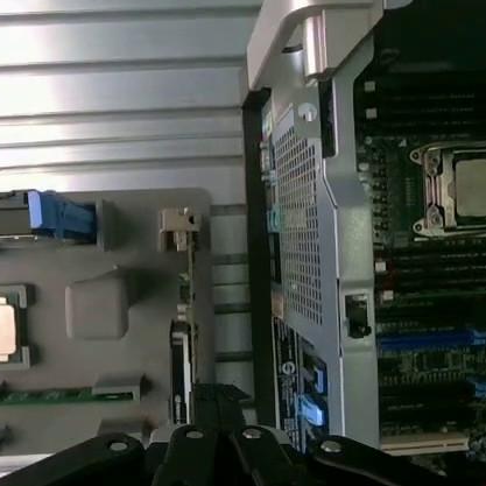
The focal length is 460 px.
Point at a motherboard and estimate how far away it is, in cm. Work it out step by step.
Position in the image: (464, 153)
Edge pixels: (462, 74), (462, 451)
Span in the image = 451 − 74 = 377 px
Real span ≈ 29.4 cm
Depth = focal length × real span / span in the image = 460 × 29.4 / 377 = 35.9 cm
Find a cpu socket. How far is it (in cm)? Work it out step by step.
Position in the image: (477, 181)
Edge pixels: (472, 141), (475, 234)
Span in the image = √((475 − 472)² + (234 − 141)²) = 93 px
Real span ≈ 7.3 cm
Depth = focal length × real span / span in the image = 460 × 7.3 / 93 = 36.1 cm
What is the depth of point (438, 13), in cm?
24.8
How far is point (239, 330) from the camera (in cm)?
37.7
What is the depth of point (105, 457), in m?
0.096
